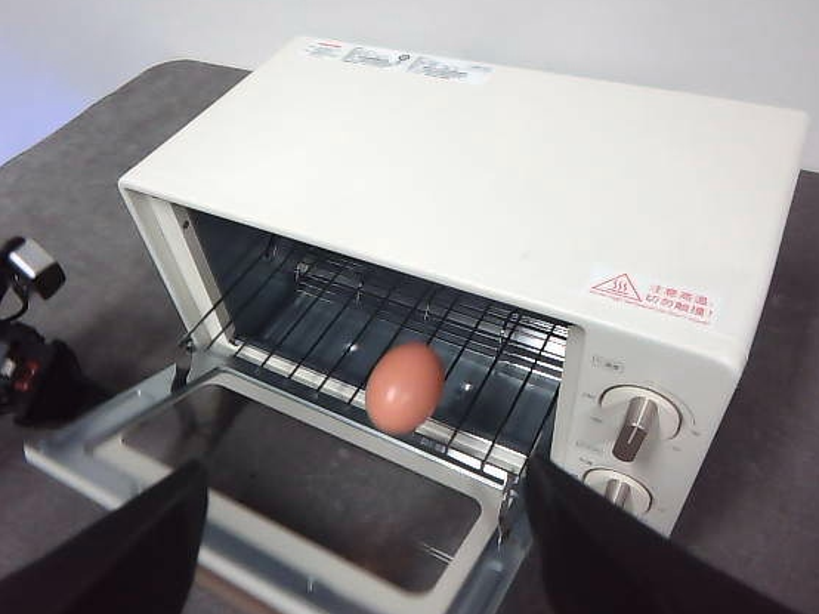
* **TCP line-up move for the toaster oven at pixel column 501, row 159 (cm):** right 8, then up 2
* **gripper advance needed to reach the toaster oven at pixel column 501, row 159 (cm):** 29
